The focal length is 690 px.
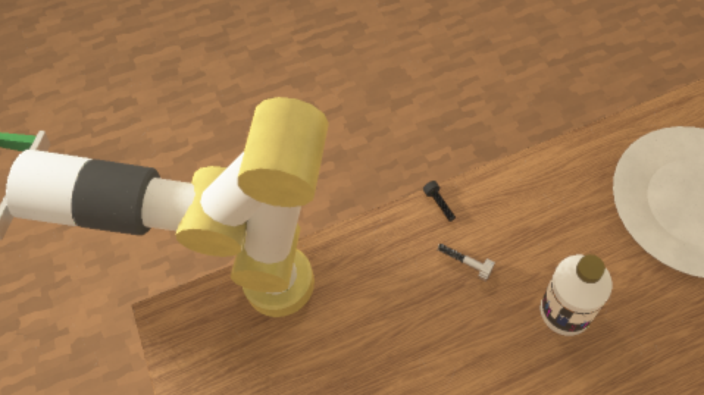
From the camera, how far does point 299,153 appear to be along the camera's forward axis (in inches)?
23.11

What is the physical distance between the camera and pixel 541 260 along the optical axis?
907 millimetres

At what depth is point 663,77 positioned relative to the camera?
1815 mm

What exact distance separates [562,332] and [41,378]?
1.17m

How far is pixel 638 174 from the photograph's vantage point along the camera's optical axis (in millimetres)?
947

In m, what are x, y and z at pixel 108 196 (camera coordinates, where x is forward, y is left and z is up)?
(0.717, 0.240, 0.002)

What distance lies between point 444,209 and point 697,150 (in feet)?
1.27

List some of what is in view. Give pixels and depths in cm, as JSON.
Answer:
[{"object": "plate", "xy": [700, 203], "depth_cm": 92.4}, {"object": "bolt", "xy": [469, 262], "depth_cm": 89.4}, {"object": "bottle", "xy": [575, 294], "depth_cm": 76.6}]

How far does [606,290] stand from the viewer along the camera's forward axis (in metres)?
0.77

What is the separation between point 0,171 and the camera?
1818 mm

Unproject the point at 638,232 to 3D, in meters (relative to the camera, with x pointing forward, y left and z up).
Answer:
(0.901, -0.390, -0.048)

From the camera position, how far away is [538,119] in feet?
5.83

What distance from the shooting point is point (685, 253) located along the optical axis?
0.89 meters
